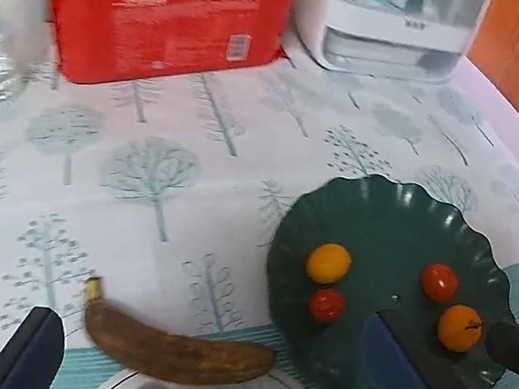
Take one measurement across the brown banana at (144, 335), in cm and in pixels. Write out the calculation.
Real size ≈ 12.8 cm
Endpoints: (83, 310), (251, 380)
Size in the image = √((251 - 83)² + (380 - 310)²) = 182 px
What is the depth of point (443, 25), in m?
0.478
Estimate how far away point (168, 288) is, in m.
0.338
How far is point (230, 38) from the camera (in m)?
0.488
